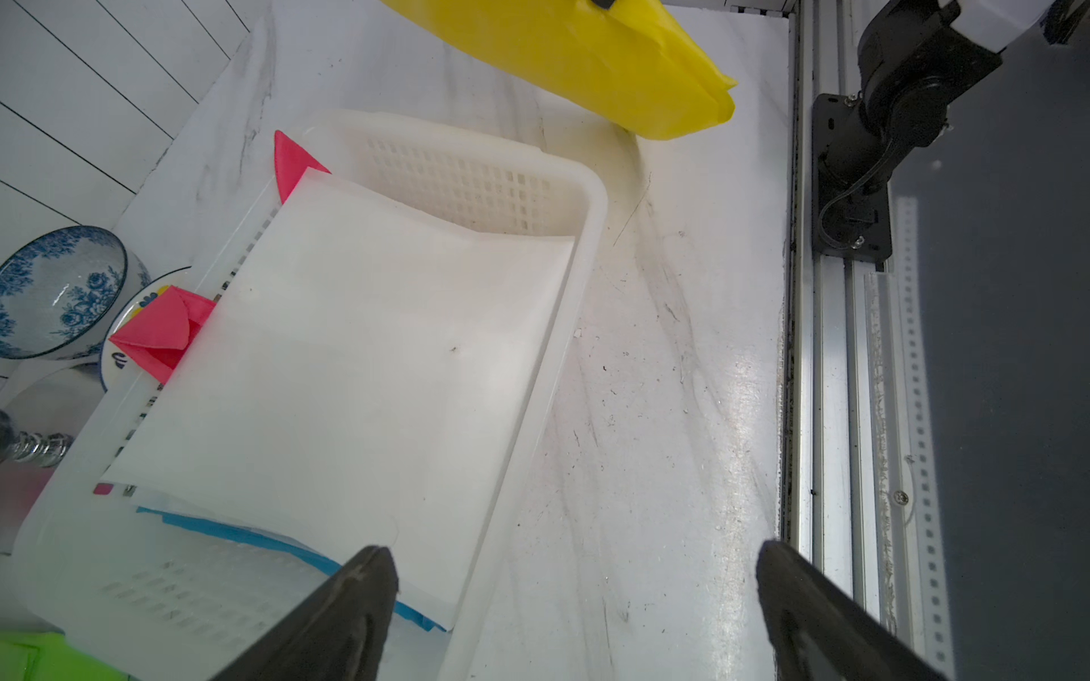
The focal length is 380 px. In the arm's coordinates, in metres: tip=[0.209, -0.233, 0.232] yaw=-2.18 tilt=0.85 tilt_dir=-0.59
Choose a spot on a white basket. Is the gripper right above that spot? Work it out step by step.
White basket: pixel (160, 599)
Spot straight below the gripper: (566, 522)
Gap right in the picture: about -0.225 m
Gap up in the picture: about -0.033 m
Picture right, in the arm's axes = (cos(yaw), sin(yaw)) = (cos(-2.18), sin(-2.18)) = (-0.572, -0.820)
Picture up, in the arm's axes = (-sin(yaw), cos(yaw)) = (0.820, -0.572)
Move = gap right * picture right + gap up * picture up = -0.225 * (-0.572, -0.820) + (-0.033) * (0.820, -0.572) = (0.102, 0.203) m
Goal = tip + move = (0.209, -0.233) + (0.102, 0.203) = (0.311, -0.030) m
Distance to move = sqrt(0.102^2 + 0.203^2) = 0.227 m
Lined up (within 0.02 m)? 0.227 >= 0.02, so no
